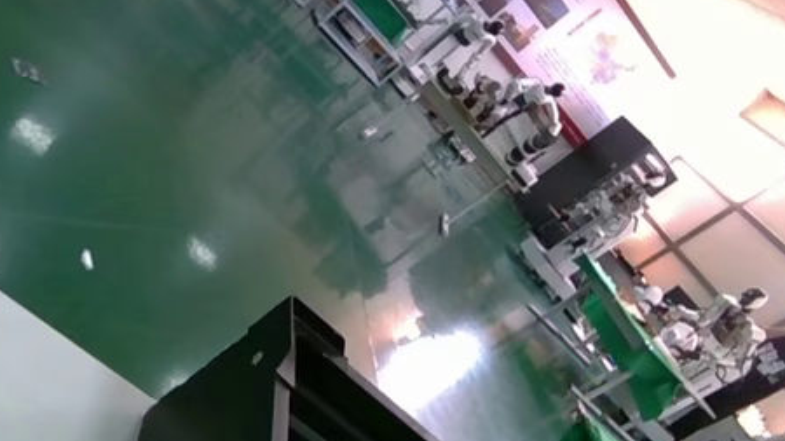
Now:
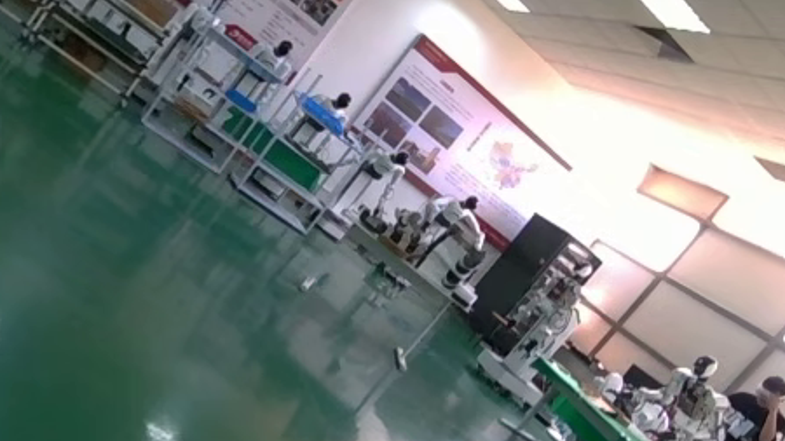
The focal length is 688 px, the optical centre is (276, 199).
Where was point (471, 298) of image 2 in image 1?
[531, 179]
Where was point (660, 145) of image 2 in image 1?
[784, 69]
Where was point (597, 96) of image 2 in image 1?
[728, 1]
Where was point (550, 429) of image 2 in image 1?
[575, 326]
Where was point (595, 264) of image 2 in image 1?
[670, 178]
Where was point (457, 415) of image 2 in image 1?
[488, 293]
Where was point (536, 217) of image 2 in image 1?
[621, 119]
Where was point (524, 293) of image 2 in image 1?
[586, 192]
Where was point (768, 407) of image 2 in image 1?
out of view
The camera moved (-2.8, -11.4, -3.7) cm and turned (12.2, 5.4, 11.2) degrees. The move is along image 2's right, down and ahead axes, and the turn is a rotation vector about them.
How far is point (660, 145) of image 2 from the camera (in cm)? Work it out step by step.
Same point in image 1: (784, 69)
Lens distortion: small
Corrected for the turn = (784, 69) rotated by (-12.2, -5.4, -11.2) degrees = (660, 138)
Shift in y = 138 − 145 = -7 px, too small to triangulate
Estimated depth ≈ 848.6 cm
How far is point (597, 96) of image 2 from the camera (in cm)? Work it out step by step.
Same point in image 1: (728, 1)
Lens distortion: small
Corrected for the turn = (728, 1) rotated by (-12.2, -5.4, -11.2) degrees = (594, 89)
Shift in y = 89 − 96 = -7 px, too small to triangulate
Estimated depth ≈ 863.0 cm
